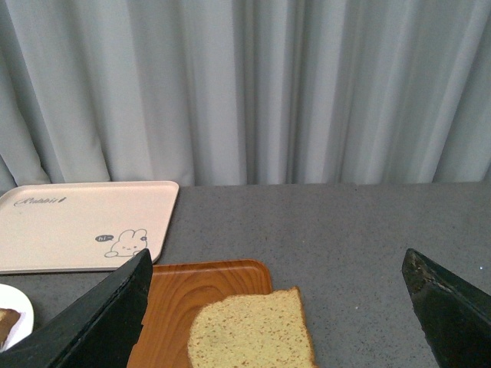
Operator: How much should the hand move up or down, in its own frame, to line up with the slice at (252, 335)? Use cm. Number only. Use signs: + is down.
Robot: 26.0
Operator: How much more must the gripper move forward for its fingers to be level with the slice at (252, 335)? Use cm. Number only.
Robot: 14.7
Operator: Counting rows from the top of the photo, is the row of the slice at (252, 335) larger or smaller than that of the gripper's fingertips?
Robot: larger
